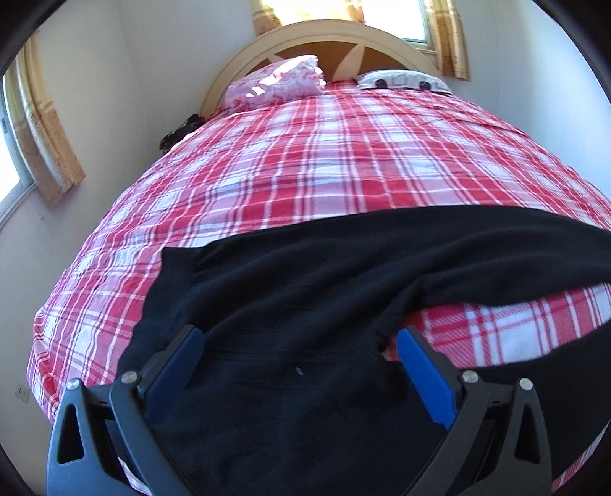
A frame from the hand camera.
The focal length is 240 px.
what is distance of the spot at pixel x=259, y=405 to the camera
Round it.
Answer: 14 cm.
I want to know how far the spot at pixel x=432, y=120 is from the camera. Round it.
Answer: 51 cm.
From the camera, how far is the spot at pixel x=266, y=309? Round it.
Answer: 20 cm.
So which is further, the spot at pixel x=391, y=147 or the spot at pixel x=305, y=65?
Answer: The spot at pixel x=305, y=65.
